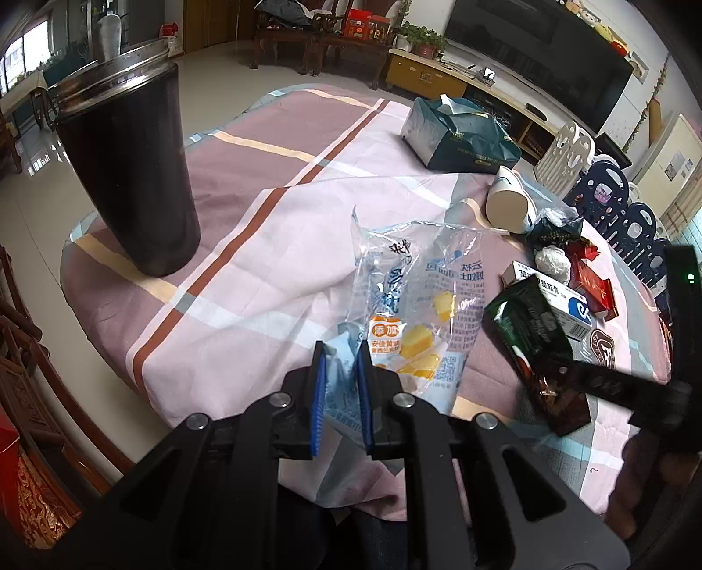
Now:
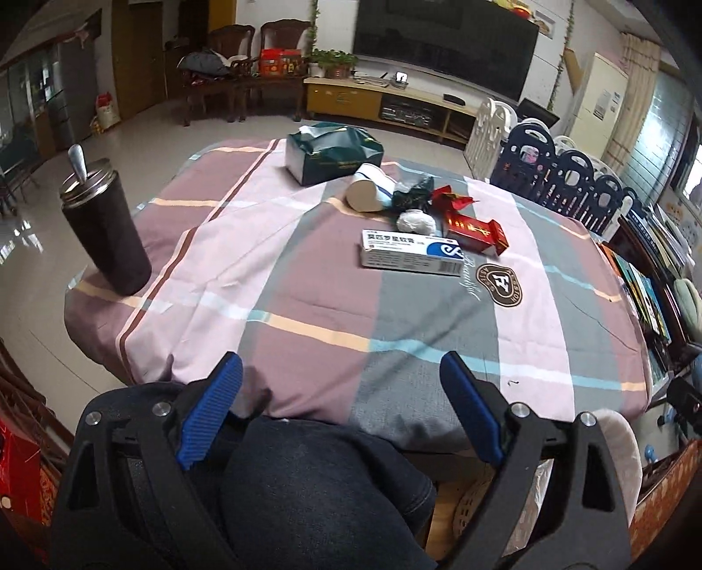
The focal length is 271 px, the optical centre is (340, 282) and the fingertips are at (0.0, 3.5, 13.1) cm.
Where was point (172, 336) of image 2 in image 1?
[233, 384]
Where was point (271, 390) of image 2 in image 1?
[396, 495]
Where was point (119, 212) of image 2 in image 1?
[160, 136]
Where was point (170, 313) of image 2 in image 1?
[232, 340]
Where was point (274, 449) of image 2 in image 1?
out of view
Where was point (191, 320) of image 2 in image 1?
[278, 367]
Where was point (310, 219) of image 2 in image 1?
[450, 223]
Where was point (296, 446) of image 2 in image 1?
out of view
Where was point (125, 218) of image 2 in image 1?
[169, 148]
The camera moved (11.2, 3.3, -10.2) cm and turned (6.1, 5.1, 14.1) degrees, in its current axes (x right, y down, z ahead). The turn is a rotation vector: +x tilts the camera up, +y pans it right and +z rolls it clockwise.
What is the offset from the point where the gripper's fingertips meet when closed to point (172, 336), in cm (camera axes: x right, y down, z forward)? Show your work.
Match in image 1: (233, 384)
Lens distortion: large, but it has little effect on this depth
With the camera's turn undone = (233, 384) rotated by (-6.1, -5.1, -14.1) degrees = (232, 452)
Disparity in y = 452 - 336 = 116 px
Pixels from centre = 452 - 282 = 170 px
Depth = (focal length * move down - pixels from centre * move ahead) / disparity = (271 * 3.3 - 170 * (-10.2)) / 116 = (894.3 - (-1734)) / 116 = 2628.3 / 116 = 22.7 cm
Right of the camera: about -16.7 cm
Down from the camera: about 5.4 cm
Offset = (right, down, depth) - fingertips = (-16.7, 5.4, 22.7) - (0.0, 3.5, 13.1) = (-16.7, 1.9, 9.6) cm
Is that point where the fingertips would close? no
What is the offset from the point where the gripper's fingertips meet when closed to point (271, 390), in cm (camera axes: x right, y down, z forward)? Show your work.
Match in image 1: (396, 495)
Lens distortion: too large to triangulate
Estimated depth: about 21.1 cm
Right of the camera: about -5.8 cm
Down from the camera: about 9.2 cm
Offset = (right, down, depth) - fingertips = (-5.8, 9.2, 21.1) - (0.0, 3.5, 13.1) = (-5.8, 5.7, 8.0) cm
Is that point where the fingertips would close? no
